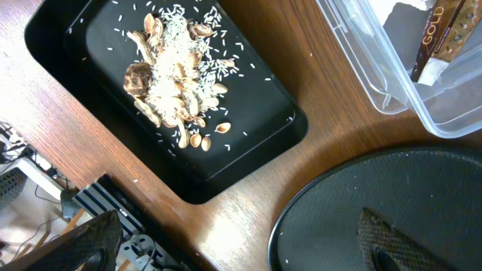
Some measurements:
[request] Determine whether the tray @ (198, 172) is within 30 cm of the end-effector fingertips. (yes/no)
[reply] yes
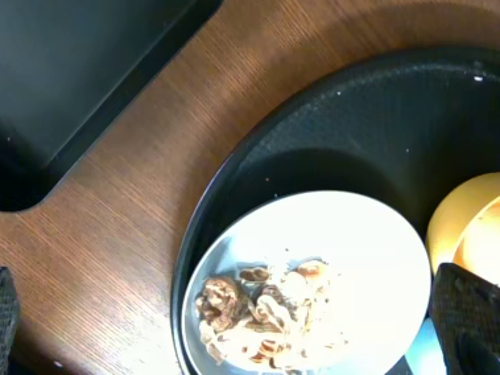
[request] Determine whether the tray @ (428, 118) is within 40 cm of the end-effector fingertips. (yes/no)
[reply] yes
